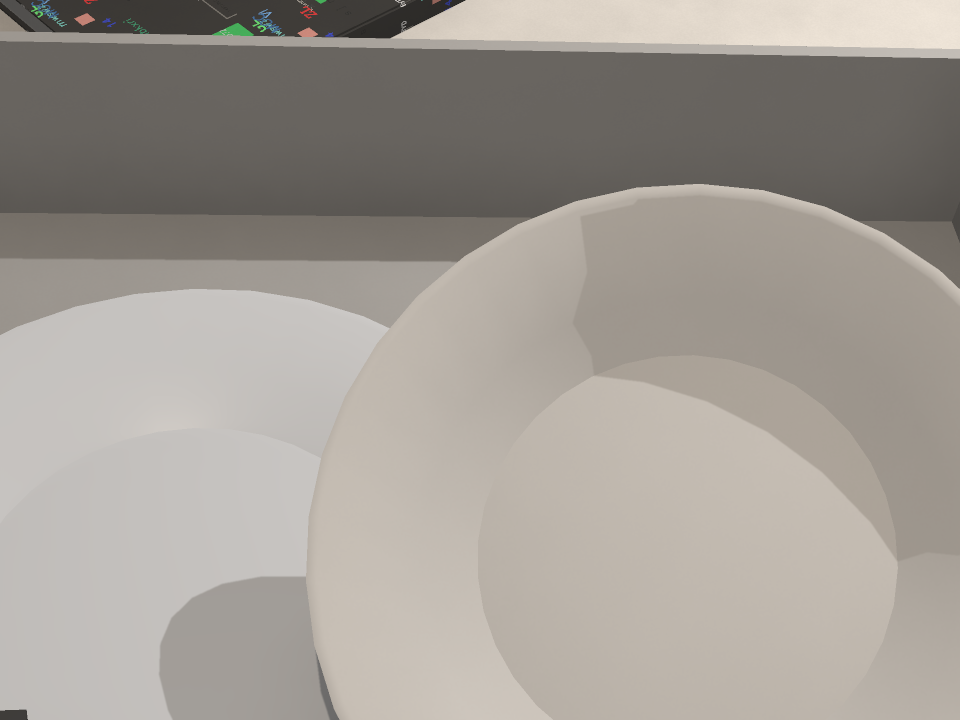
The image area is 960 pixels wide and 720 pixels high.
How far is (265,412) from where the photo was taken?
458 millimetres

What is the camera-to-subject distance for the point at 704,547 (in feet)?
1.256

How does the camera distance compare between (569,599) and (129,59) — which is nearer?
(569,599)

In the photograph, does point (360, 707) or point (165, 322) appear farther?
point (165, 322)

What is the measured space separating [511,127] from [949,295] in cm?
18.0

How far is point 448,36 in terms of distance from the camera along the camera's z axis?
0.607 m

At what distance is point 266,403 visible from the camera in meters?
0.459

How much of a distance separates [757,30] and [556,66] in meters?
0.170

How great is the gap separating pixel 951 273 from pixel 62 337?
30.1 cm

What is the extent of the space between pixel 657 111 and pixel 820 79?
54mm

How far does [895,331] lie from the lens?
1.242 ft

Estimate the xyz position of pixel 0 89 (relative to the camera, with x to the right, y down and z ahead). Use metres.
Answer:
(-0.153, -0.086, 0.481)

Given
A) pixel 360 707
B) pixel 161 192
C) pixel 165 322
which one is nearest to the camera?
pixel 360 707

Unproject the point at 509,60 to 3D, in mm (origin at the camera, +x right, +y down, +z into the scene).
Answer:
(9, -96, 482)

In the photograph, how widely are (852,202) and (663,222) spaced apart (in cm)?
16.8

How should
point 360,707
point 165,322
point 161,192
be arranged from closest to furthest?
point 360,707, point 165,322, point 161,192

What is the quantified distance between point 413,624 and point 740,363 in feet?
0.356

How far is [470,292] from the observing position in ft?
1.297

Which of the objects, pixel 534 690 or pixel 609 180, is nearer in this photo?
pixel 534 690

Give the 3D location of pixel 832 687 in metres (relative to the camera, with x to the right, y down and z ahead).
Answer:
(0.086, 0.080, 0.368)

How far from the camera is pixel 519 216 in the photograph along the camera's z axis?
533mm

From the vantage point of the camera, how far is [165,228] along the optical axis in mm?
519

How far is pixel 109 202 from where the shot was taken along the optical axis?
1.701ft
